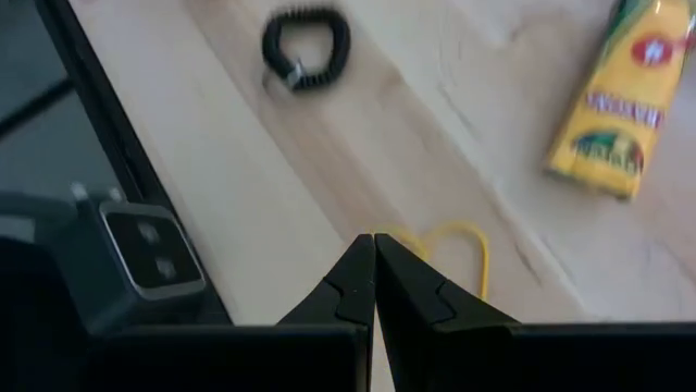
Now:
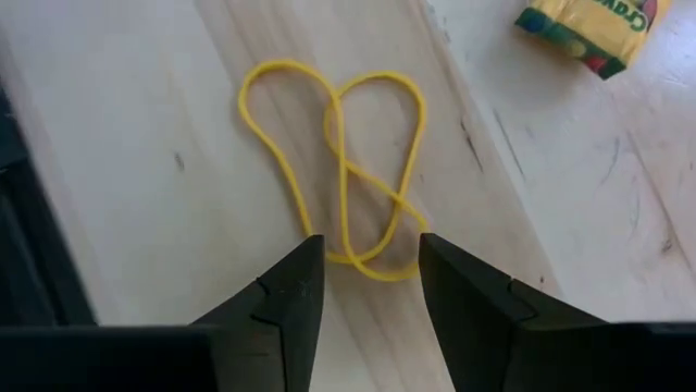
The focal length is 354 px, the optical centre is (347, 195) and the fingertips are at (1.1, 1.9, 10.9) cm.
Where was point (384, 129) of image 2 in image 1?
[461, 265]
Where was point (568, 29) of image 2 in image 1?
[582, 177]
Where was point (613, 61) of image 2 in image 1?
[622, 195]
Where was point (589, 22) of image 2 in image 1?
[596, 172]
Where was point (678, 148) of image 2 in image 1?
out of view
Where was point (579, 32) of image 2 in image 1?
[590, 178]
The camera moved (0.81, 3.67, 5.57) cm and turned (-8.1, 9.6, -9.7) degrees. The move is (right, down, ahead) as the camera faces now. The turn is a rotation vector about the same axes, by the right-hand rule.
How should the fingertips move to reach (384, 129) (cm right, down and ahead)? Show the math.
In image 1: (461, 265)
Lens distortion: small
With the camera's turn undone = (461, 265) rotated by (8.1, -9.6, 9.7) degrees = (389, 225)
Shift in y = 225 − 129 = 96 px
Pixels from centre = 225 − 195 = 30 px
Depth = (focal length × move down − pixels from centre × move ahead) ÷ shift = (354 × 3.67 − 30 × 5.57) ÷ 96 = (1299.18 − 167.1) ÷ 96 = 1132.08 ÷ 96 = 11.8 cm
Right of the camera = (x − centre x) × depth ÷ focal length = (384 − 347) × 11.8 ÷ 354 = 1.2 cm
Down from the camera = (y − centre y) × depth ÷ focal length = (129 − 195) × 11.8 ÷ 354 = -2.2 cm
Offset = (right, down, depth) − fingertips = (1.2, -2.2, 11.8) − (1.1, 1.9, 10.9) = (0.1, -4.1, 0.9) cm
Between the fingers? no
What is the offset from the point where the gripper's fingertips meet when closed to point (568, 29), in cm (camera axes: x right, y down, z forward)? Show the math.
In image 1: (582, 177)
Lens distortion: small
With the camera's turn undone = (582, 177) rotated by (8.1, -9.6, 9.7) degrees = (510, 162)
Shift in y = 162 − 29 = 133 px
Pixels from centre = 162 − 195 = -33 px
Depth = (focal length × move down − pixels from centre × move ahead) ÷ shift = (354 × 3.67 − (-33) × 5.57) ÷ 133 = (1299.18 − (-183.81)) ÷ 133 = 1482.99 ÷ 133 = 11.2 cm
Right of the camera = (x − centre x) × depth ÷ focal length = (568 − 347) × 11.2 ÷ 354 = 7.0 cm
Down from the camera = (y − centre y) × depth ÷ focal length = (29 − 195) × 11.2 ÷ 354 = -5.3 cm
Offset = (right, down, depth) − fingertips = (7.0, -5.3, 11.2) − (1.1, 1.9, 10.9) = (5.9, -7.2, 0.3) cm
Between the fingers? no
